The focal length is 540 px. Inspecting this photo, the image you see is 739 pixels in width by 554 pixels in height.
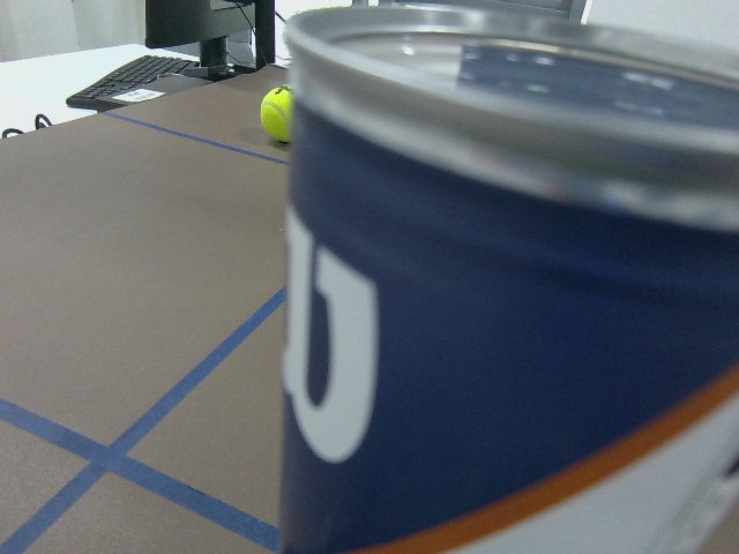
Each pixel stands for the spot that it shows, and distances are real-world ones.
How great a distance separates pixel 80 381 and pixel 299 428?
0.196 m

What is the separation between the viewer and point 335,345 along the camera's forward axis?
0.454 ft

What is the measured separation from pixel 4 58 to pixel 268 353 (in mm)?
2476

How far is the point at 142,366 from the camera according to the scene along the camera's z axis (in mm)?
308

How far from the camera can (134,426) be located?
0.272m

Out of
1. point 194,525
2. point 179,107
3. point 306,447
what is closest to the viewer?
point 306,447

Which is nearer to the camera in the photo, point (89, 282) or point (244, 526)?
point (244, 526)

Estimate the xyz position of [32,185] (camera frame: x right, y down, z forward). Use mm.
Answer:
(-306, -86, 486)

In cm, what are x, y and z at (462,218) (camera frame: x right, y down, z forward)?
(2.1, -1.4, 12.4)

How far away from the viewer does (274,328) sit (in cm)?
35.1

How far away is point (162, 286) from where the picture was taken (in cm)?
37.7

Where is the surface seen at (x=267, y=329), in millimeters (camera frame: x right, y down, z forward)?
(-67, 33, 349)

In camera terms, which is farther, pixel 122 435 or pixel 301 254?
pixel 122 435

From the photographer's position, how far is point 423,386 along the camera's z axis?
0.393ft

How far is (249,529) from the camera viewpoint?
232mm

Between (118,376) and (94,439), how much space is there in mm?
45

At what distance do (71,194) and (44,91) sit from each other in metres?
0.757

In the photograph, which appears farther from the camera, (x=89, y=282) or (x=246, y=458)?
(x=89, y=282)

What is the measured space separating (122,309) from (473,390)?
297 mm

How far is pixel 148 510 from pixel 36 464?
0.061 metres

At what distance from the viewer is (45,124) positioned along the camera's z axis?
0.689m

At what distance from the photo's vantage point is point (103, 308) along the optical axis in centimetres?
34.8

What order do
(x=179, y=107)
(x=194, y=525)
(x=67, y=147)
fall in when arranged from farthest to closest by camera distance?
(x=179, y=107)
(x=67, y=147)
(x=194, y=525)
